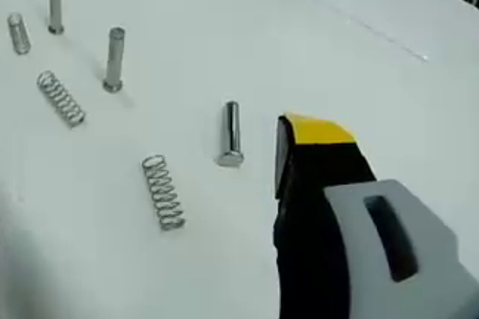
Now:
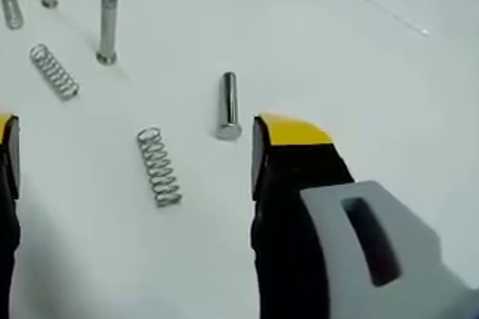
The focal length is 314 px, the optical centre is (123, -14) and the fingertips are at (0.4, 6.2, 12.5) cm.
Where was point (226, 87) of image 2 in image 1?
[228, 115]
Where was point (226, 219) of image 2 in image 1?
[230, 241]
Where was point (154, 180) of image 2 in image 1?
[159, 205]
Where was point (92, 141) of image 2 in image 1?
[98, 166]
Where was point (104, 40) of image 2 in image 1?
[111, 69]
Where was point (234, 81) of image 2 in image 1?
[236, 110]
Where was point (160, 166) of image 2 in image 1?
[164, 191]
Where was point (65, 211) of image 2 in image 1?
[71, 234]
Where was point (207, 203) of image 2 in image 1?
[210, 226]
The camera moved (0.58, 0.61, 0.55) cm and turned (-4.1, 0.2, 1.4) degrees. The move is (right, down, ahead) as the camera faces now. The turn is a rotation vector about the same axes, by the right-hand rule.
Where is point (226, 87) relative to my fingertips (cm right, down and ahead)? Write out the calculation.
In image 1: (228, 115)
Lens distortion: too large to triangulate
Depth ≈ 22.2 cm
Right of the camera ≈ 7.8 cm
Down from the camera ≈ 7.7 cm
Offset = (right, down, depth) − fingertips = (7.8, 7.7, 22.2) − (0.4, 6.2, 12.5) = (7.4, 1.5, 9.7) cm
If I closed now, would that point be between the fingertips? no
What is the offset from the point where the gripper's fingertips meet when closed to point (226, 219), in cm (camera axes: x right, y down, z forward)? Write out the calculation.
In image 1: (230, 241)
Lens distortion: too large to triangulate
Depth ≈ 13.5 cm
Right of the camera ≈ 5.9 cm
Down from the camera ≈ 13.3 cm
Offset = (right, down, depth) − fingertips = (5.9, 13.3, 13.5) − (0.4, 6.2, 12.5) = (5.5, 7.1, 1.0) cm
If I closed now, would that point be between the fingertips? no
